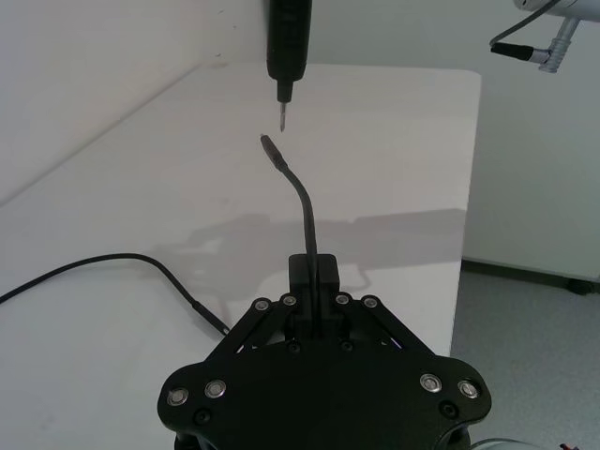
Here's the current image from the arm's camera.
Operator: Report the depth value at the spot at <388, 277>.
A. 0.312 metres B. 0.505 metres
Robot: A
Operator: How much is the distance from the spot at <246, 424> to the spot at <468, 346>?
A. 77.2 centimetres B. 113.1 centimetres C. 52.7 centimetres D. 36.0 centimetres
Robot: B
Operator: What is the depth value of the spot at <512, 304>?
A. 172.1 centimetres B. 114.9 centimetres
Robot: B
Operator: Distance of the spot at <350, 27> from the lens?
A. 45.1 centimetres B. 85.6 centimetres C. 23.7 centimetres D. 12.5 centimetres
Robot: B
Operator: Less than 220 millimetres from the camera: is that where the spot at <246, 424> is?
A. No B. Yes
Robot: B
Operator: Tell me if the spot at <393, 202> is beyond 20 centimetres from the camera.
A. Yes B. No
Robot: A
